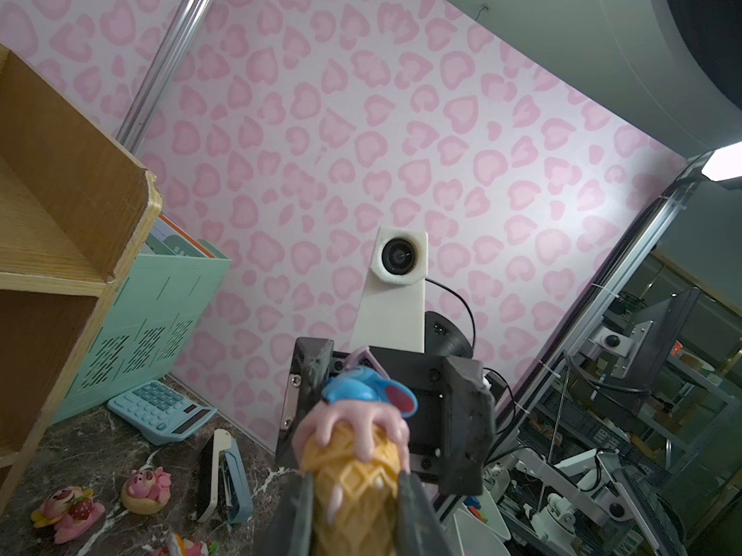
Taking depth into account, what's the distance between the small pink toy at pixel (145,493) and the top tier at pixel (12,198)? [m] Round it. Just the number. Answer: 0.38
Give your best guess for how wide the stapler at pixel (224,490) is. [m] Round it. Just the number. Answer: 0.07
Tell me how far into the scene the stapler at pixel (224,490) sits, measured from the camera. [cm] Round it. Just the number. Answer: 55
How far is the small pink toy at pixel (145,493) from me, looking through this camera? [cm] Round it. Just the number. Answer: 47
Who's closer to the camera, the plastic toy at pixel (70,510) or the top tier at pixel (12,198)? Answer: top tier
